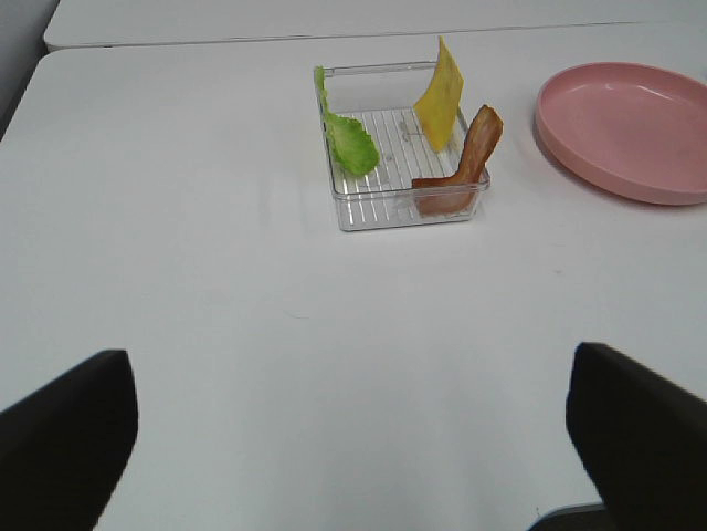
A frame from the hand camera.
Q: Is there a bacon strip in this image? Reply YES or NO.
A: YES
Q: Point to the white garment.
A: I can't see the white garment here.
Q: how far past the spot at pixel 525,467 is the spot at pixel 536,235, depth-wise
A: Approx. 13.2 centimeters
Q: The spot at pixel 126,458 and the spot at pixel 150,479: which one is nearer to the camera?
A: The spot at pixel 126,458
